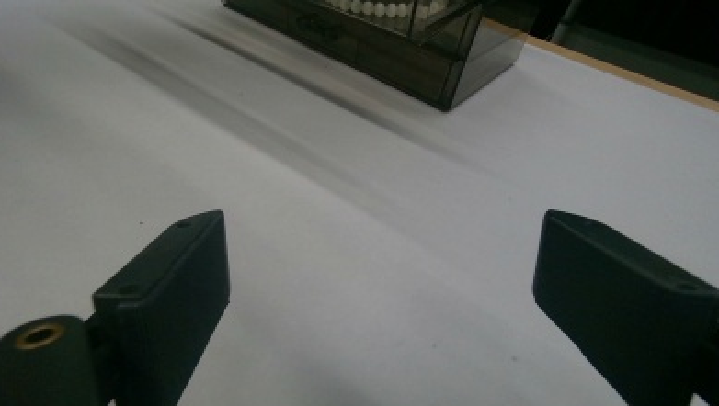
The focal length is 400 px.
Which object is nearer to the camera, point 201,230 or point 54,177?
point 201,230

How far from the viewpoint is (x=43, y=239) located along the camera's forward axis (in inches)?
5.96

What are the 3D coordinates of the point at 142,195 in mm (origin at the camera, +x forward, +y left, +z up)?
(176, 98, 3)

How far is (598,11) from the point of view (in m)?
1.508

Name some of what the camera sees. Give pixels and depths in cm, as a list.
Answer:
- box (390,56): 27.8 cm

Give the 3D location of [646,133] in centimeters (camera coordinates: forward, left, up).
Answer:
(30.4, -21.4, 5.2)

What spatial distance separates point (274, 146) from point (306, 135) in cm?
2.1

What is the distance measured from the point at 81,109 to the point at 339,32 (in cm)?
17.6

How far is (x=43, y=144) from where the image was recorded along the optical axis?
0.190 meters

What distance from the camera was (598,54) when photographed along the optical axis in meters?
1.543

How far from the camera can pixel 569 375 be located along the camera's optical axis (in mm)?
146

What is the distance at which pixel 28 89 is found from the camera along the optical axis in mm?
221

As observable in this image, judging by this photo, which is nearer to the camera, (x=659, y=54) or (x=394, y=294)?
(x=394, y=294)

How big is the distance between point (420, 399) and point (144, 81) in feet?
0.781

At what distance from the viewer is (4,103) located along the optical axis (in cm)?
20.8

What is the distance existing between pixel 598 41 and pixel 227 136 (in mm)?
1728

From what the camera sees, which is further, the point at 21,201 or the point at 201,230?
the point at 21,201

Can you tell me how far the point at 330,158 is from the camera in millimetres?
217
